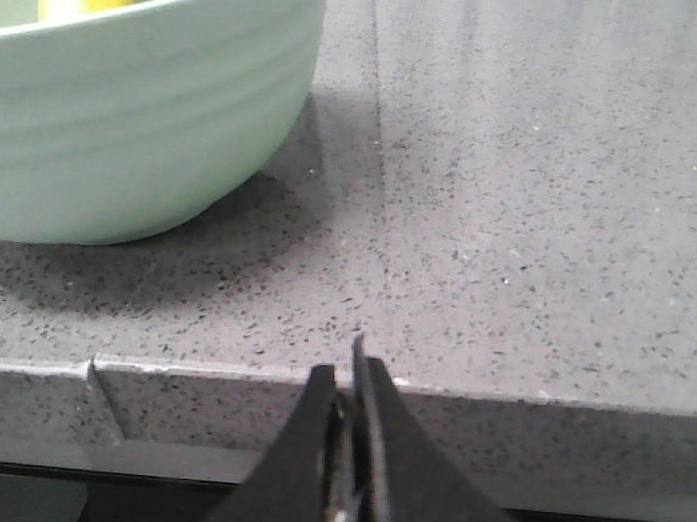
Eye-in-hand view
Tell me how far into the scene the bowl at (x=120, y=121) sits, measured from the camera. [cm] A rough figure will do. 16 cm
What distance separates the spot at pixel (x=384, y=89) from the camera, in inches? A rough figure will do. 14 in
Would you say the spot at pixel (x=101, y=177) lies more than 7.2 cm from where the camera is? Yep
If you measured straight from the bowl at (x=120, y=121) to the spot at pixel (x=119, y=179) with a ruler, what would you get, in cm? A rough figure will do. 2 cm
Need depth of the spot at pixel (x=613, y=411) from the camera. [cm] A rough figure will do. 17 cm
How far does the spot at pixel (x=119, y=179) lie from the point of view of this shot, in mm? 179 mm
